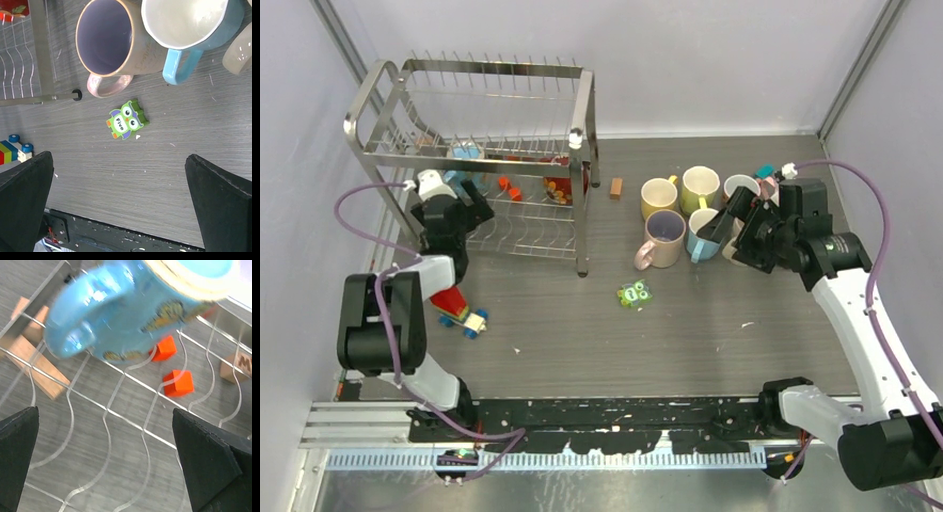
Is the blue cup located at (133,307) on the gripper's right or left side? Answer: Going by the photo, right.
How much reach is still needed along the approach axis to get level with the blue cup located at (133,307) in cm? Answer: About 4.6 centimetres along the axis.
